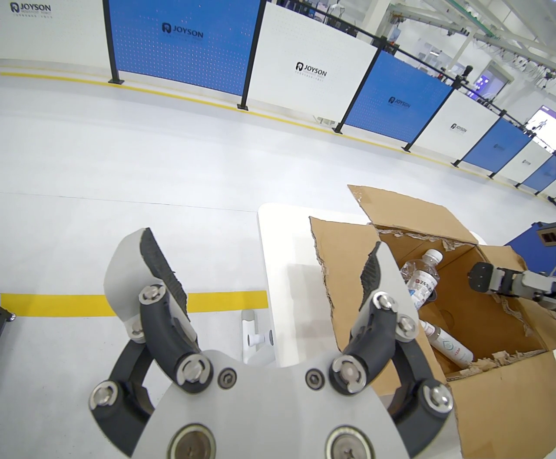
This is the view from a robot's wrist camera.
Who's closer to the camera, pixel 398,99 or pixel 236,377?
pixel 236,377
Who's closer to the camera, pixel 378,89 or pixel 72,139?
pixel 72,139
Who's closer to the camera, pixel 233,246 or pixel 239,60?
pixel 233,246
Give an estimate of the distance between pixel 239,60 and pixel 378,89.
1.77 m
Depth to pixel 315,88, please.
2.56 m
